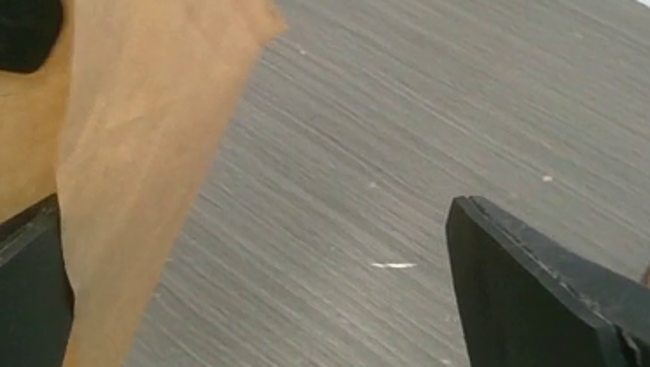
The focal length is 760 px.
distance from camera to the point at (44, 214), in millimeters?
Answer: 127 mm
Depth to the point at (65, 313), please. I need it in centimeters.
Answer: 13.7 cm
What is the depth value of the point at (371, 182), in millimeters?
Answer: 475 mm
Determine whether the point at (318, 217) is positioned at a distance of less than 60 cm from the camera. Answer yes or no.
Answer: yes
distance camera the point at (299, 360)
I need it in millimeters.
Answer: 403 mm
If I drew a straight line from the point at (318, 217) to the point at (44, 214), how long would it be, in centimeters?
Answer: 33.2 cm
